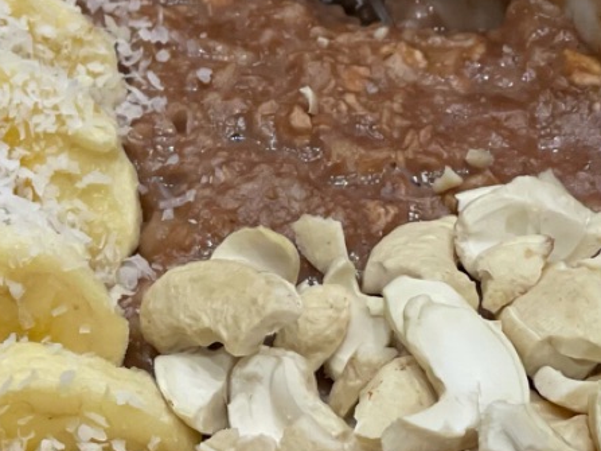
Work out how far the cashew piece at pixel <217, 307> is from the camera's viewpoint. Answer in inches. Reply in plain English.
I'd say 10.0 in.
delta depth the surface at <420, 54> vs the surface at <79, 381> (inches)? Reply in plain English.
Just about 1.5 in.
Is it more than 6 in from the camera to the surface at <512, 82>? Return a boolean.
True
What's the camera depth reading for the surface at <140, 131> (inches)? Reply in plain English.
The camera is 11.0 in from the surface at <140, 131>.
